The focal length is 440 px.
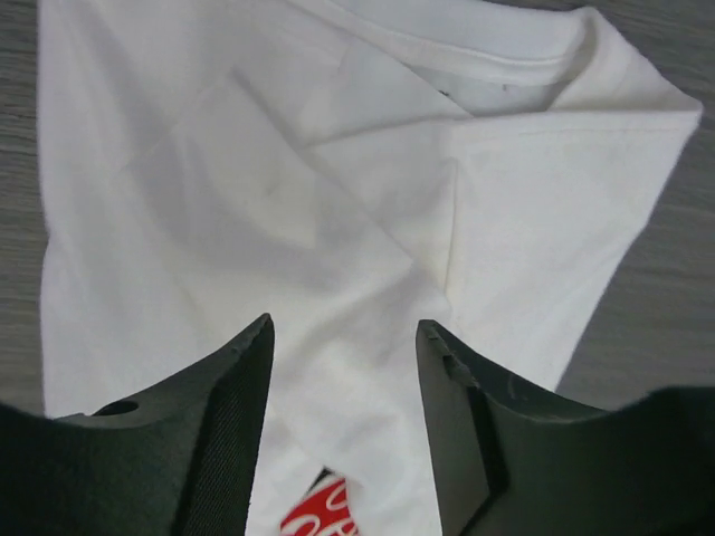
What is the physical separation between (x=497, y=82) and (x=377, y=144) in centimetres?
5.8

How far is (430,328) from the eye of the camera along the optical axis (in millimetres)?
130

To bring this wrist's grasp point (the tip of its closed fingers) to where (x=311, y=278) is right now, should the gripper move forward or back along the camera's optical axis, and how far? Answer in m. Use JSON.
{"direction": "forward", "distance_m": 0.052}

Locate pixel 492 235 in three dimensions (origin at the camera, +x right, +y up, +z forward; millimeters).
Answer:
(64, 17, 209)

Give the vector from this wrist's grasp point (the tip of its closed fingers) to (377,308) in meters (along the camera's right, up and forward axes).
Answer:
(0.012, 0.000, 0.062)

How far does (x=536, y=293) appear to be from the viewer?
0.733 ft

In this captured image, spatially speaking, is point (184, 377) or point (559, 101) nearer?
point (184, 377)

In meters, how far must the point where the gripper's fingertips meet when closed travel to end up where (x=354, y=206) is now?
0.064

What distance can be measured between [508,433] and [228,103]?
0.158m

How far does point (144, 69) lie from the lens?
0.535 feet

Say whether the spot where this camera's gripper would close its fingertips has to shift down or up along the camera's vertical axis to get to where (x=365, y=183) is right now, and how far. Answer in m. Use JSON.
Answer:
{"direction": "up", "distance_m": 0.056}

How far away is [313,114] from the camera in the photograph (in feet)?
0.585

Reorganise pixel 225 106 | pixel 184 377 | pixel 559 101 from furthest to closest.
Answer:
1. pixel 559 101
2. pixel 225 106
3. pixel 184 377

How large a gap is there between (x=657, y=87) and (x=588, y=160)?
0.143ft

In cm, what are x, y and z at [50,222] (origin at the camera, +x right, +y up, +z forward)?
(-12.4, 1.9, 17.5)

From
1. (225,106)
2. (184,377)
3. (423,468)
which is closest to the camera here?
(184,377)

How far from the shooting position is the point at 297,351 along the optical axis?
21.2 cm

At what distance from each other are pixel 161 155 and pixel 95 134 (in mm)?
25

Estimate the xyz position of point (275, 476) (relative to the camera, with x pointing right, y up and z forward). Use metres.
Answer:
(-0.044, -0.108, 0.228)

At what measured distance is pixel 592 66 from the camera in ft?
0.625

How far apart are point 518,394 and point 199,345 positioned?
0.161m

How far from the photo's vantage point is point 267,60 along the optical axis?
169 millimetres

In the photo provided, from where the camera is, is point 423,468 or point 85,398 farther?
point 423,468

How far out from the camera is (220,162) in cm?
17.8

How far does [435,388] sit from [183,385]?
64mm

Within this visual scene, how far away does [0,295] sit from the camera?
18.1cm

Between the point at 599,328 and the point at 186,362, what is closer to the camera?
the point at 186,362
